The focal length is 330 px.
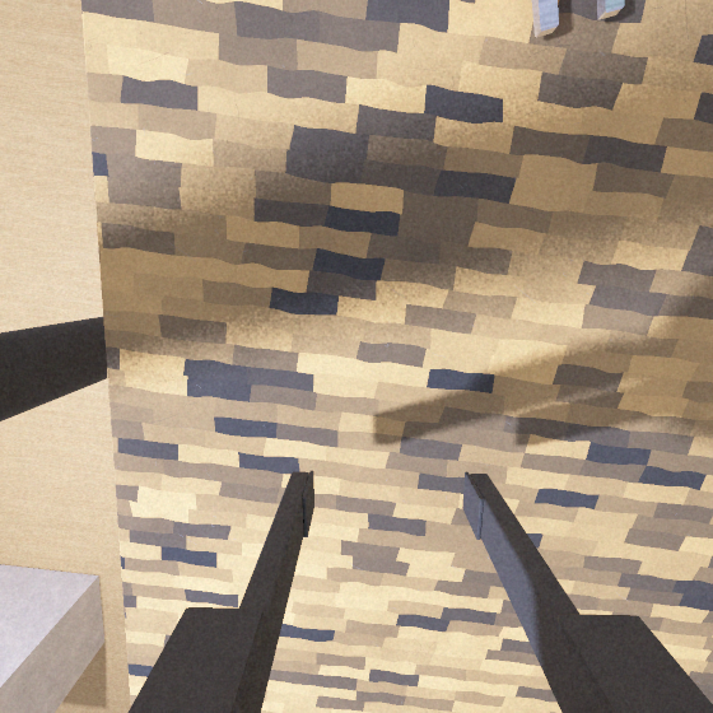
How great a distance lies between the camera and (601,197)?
0.444 ft

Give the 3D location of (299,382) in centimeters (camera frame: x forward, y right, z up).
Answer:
(15.8, -2.7, -1.3)

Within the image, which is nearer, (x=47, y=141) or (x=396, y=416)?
(x=396, y=416)

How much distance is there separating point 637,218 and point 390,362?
0.120 meters

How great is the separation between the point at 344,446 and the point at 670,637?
8.91 inches

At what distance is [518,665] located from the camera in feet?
0.653

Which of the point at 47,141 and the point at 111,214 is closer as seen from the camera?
the point at 111,214

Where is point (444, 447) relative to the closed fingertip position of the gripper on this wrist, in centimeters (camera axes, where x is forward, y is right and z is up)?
(3.3, 3.2, 0.8)

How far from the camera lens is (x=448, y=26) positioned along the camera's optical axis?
12.2 cm

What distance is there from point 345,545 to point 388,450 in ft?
0.207

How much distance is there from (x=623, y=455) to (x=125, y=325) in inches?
9.88

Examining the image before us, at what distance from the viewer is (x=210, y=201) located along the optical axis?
13.9 centimetres

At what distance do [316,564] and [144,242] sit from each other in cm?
18.7

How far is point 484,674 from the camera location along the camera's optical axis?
7.93 inches

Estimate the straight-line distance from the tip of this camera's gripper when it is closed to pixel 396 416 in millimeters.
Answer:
39

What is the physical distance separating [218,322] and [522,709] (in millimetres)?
301

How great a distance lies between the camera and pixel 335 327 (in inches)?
5.94

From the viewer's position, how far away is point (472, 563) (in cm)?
18.1

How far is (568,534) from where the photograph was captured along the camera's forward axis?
0.175 m

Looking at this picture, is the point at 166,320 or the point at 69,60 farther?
the point at 69,60

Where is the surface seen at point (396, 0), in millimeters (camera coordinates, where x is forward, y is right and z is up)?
(121, 15, 132)

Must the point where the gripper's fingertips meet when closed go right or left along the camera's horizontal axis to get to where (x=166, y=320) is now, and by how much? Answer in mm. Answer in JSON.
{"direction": "left", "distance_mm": 102}

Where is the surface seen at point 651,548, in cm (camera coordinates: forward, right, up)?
(17.6, 16.0, -10.4)

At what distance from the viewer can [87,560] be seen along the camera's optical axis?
1.201m
